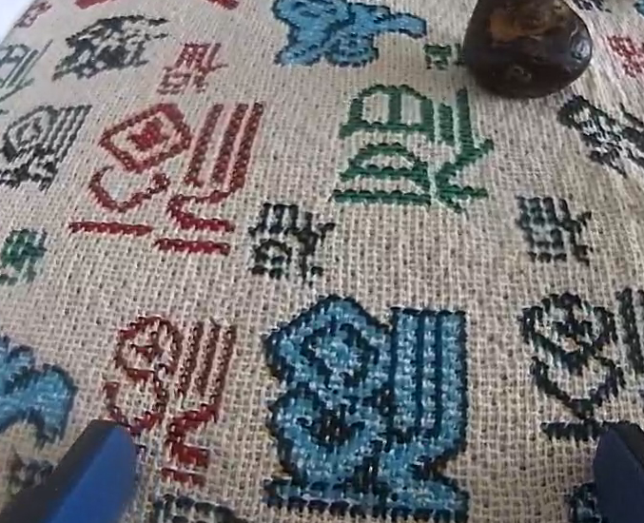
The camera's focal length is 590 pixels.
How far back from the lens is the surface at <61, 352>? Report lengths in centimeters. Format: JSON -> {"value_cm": 12.9}
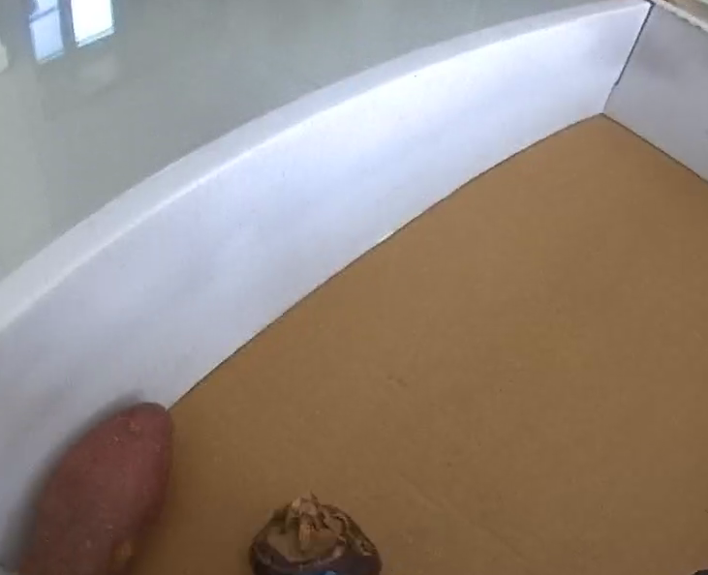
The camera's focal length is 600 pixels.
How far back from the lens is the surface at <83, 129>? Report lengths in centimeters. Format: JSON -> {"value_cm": 130.6}
